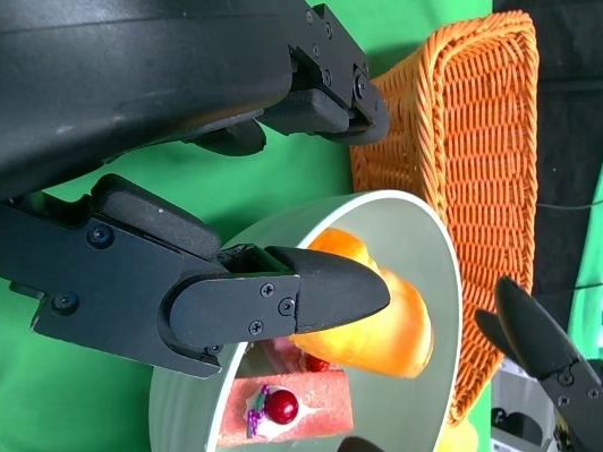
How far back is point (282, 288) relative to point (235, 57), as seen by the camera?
2.7cm
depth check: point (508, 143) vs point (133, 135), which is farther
Point (508, 143)
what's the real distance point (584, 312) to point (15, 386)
102.0cm
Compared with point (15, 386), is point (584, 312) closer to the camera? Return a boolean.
False
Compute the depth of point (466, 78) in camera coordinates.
38.2cm
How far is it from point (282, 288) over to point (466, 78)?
35.0cm
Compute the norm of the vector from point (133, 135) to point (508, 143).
39.6cm
